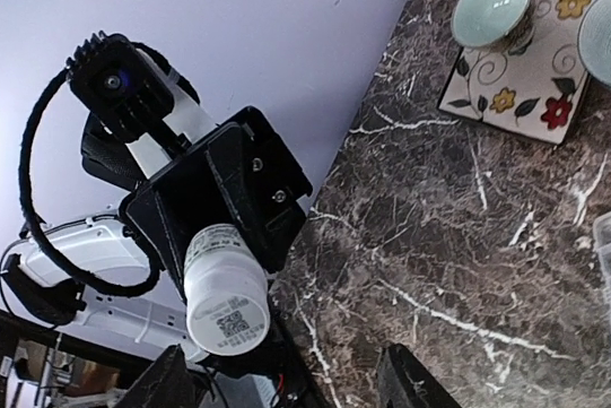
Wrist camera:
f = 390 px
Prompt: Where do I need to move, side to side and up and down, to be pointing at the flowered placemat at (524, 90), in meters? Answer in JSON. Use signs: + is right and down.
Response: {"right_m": 0.263, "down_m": -0.007}

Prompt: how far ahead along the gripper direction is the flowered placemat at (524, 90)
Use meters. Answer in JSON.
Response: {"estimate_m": 0.304}

